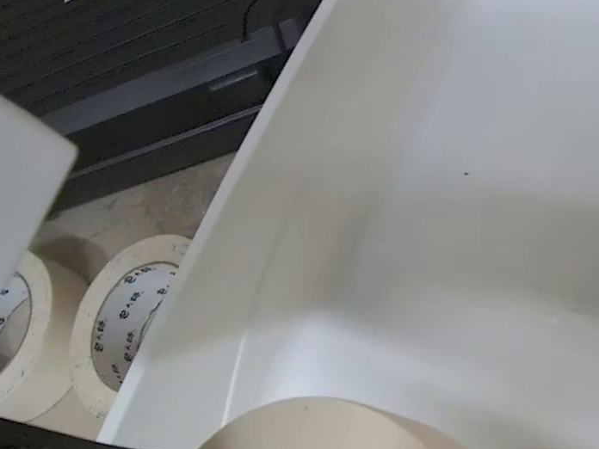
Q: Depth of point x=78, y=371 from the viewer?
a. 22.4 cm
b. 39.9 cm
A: b
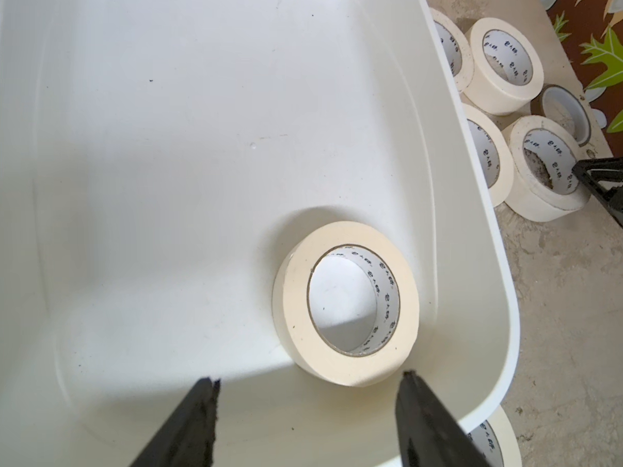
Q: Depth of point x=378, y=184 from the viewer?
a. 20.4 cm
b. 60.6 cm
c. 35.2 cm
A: c
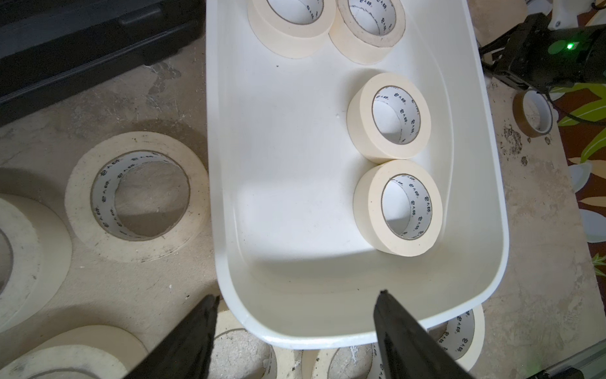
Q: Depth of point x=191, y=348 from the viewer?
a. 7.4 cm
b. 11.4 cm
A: a
